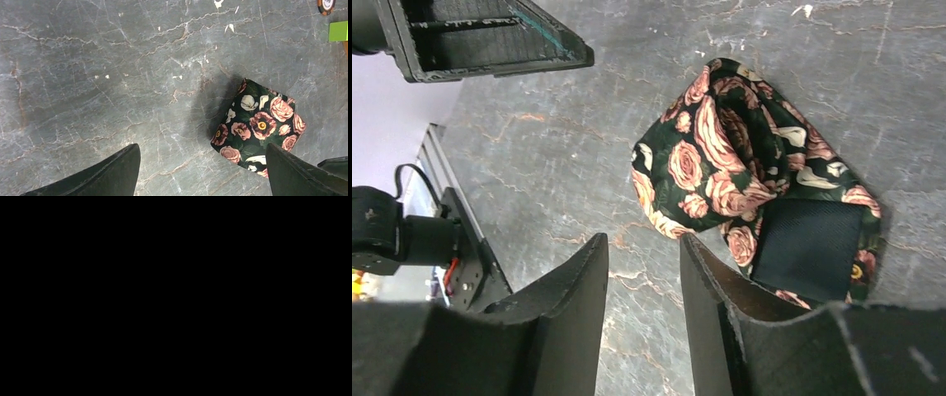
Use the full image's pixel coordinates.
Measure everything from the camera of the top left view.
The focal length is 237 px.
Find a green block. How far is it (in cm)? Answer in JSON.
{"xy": [342, 30], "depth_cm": 30.8}
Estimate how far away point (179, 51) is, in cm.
19.9
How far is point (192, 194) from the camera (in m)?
0.24
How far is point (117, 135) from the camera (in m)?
0.18
